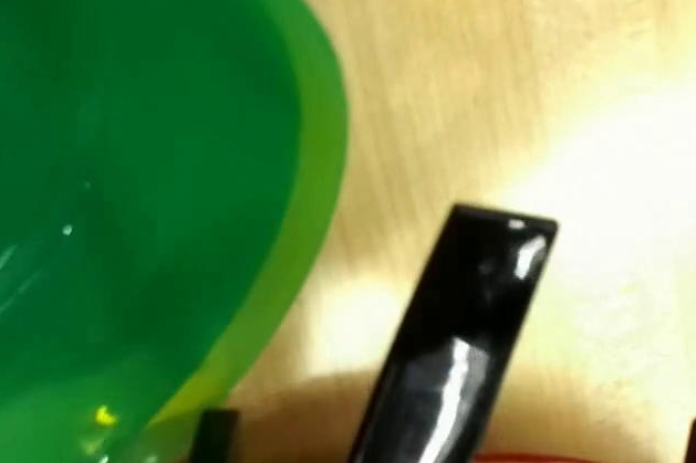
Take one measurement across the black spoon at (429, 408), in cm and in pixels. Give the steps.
True span ≈ 1.7 cm
Edges: (375, 389), (485, 429)
Apparent span = √((485 − 375)² + (429 − 389)²) = 117 px
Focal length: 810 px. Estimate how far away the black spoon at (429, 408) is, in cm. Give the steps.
Depth = focal length × true span ÷ apparent span = 810 × 1.7 ÷ 117 = 11.8 cm
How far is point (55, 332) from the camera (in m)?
0.16
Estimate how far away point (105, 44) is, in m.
0.14
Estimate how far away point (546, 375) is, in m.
0.20
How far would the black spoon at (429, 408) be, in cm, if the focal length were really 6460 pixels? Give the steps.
Depth = focal length × true span ÷ apparent span = 6460 × 1.7 ÷ 117 = 93.9 cm
